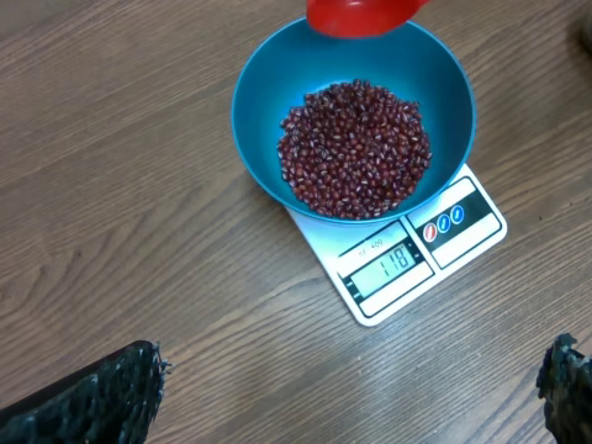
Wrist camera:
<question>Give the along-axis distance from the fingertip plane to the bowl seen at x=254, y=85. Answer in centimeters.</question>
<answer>23.8</answer>
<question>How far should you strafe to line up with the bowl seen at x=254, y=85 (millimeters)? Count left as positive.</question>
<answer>75</answer>
